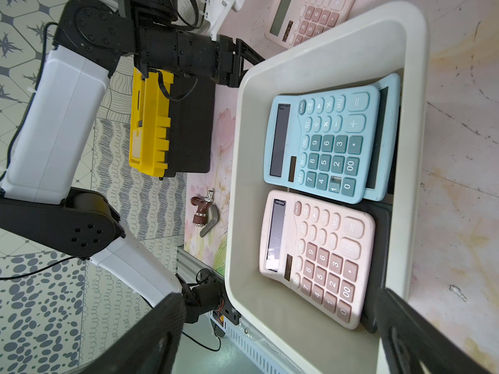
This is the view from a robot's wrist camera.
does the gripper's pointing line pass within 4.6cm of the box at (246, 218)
No.
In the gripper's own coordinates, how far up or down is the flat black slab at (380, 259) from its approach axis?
Down 6.7cm.
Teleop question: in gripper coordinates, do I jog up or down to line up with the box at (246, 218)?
Down.
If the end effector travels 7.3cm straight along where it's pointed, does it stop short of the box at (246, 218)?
Yes.
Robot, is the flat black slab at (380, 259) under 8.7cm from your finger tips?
No.
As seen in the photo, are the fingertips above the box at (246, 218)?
No.
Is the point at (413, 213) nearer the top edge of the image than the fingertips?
Yes.
